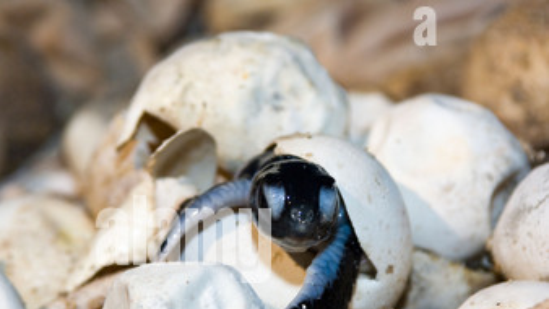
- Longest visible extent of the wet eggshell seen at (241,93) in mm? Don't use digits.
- forty-two millimetres
